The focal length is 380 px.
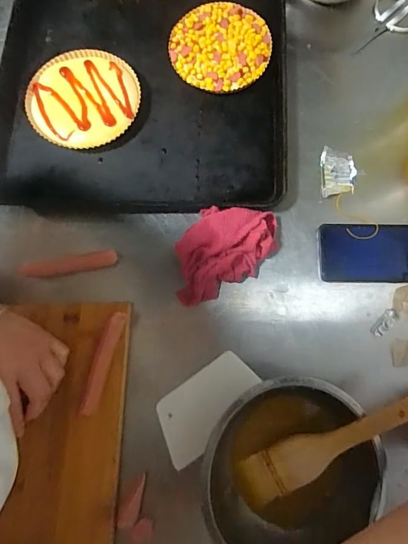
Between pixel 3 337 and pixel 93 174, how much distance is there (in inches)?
8.91

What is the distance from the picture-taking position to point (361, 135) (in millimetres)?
711

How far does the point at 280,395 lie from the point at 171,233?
249mm

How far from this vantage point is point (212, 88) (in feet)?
1.68

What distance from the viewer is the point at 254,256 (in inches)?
19.14

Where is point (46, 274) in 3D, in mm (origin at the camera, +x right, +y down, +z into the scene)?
(-192, -5, 529)

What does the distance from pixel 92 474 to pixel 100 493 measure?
0.02 meters

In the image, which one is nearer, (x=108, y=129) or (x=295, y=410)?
(x=295, y=410)

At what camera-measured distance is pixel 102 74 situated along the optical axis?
0.53 m

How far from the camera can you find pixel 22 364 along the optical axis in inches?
18.25

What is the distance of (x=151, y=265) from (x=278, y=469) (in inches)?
11.56

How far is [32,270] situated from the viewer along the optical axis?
531mm

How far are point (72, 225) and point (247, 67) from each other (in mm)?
328

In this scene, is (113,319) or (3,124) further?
(3,124)

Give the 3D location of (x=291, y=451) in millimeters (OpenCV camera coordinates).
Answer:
(100, 189, 438)

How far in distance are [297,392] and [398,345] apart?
0.14m

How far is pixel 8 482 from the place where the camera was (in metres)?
0.30

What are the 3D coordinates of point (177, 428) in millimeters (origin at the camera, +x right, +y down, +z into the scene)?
(-23, 172, 482)

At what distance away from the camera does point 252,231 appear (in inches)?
18.25

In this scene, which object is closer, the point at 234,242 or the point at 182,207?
the point at 234,242

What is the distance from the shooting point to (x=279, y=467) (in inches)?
17.65
